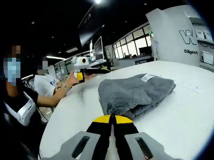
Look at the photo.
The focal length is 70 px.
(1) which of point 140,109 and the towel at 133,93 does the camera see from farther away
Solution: The towel at 133,93 is further away.
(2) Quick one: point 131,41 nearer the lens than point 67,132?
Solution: No.
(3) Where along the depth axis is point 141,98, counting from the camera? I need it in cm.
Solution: I'd say 13.9 cm.
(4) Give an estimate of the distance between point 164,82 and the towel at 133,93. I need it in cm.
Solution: About 11.1 cm.
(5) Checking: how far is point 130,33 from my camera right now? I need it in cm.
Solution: It's about 363.5 cm away.
